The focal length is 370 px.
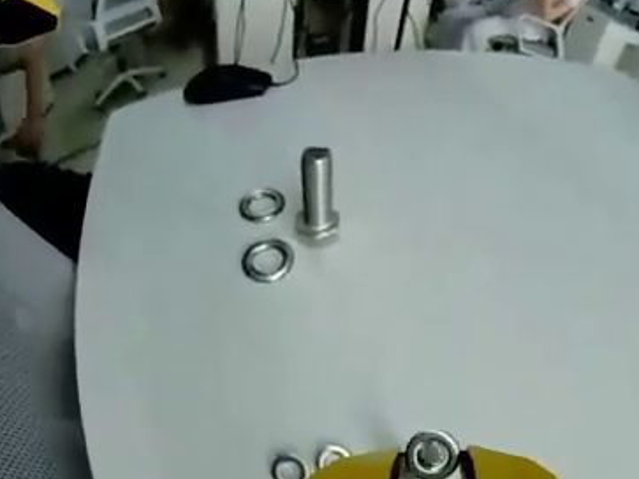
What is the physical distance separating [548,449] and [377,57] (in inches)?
21.64

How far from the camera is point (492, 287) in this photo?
225 millimetres

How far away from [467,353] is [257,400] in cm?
12.2

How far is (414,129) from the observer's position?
365mm

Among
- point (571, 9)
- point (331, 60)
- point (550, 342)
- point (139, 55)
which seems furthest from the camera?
point (139, 55)

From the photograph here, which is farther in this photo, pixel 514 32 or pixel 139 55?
pixel 139 55

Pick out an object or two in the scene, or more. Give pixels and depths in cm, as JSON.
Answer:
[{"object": "white worktop", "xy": [625, 252], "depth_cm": 24.3}, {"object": "washer", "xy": [432, 455], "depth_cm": 10.8}, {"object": "threaded stud", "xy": [317, 194], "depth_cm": 23.0}]

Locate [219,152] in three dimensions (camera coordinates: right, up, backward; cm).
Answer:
(-10.0, 8.4, -34.6)

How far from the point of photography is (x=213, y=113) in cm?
40.5

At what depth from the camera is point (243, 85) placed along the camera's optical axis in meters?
0.41

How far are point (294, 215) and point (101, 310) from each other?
0.16 meters

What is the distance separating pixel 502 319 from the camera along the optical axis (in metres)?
0.21

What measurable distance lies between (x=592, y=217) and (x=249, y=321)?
302 mm

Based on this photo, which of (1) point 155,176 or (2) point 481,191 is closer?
(2) point 481,191

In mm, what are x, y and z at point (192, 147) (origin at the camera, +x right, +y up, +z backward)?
(-132, 94, -358)

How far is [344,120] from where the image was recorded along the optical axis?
37.7 centimetres

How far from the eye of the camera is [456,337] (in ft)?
0.66

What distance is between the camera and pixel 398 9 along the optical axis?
5.604 ft
